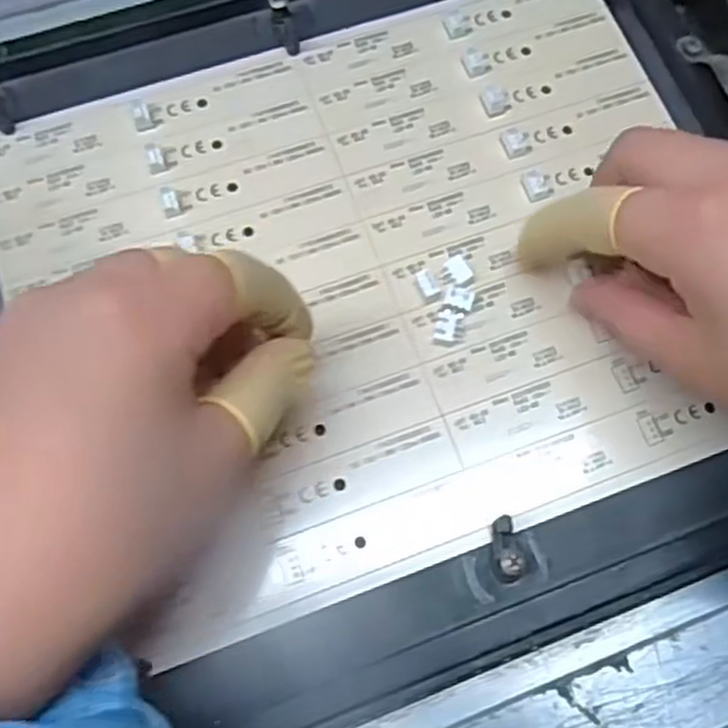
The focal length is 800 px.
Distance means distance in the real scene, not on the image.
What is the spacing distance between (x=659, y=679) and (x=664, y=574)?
0.104 ft

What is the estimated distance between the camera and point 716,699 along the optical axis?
236 millimetres

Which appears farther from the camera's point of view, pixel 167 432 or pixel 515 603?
pixel 515 603

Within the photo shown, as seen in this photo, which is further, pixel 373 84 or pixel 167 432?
pixel 373 84

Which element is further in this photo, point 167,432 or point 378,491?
point 378,491

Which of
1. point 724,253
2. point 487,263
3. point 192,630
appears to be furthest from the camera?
point 487,263

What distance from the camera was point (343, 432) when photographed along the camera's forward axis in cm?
27.3

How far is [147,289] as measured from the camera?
18.0 centimetres

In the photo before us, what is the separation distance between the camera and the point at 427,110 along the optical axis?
313 mm

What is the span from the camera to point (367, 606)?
0.841 ft

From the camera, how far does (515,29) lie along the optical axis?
324 mm

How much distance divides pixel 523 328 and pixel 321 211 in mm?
87

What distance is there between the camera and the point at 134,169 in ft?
0.997

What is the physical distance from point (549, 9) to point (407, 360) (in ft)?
0.540

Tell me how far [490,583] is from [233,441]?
10.4 centimetres

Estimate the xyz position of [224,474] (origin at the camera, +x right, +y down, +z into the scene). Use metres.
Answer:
(-0.035, 0.028, 0.202)

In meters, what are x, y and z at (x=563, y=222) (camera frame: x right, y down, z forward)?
(0.069, -0.049, 0.272)

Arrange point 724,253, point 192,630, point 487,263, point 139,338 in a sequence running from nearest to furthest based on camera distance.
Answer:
point 139,338 → point 724,253 → point 192,630 → point 487,263

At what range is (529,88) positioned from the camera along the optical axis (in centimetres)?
31.6

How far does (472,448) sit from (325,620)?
0.074 m

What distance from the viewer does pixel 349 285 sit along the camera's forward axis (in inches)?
11.42

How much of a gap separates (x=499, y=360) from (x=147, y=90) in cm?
17.3

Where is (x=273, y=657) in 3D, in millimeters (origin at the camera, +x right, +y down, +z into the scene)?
(-28, 90, 247)
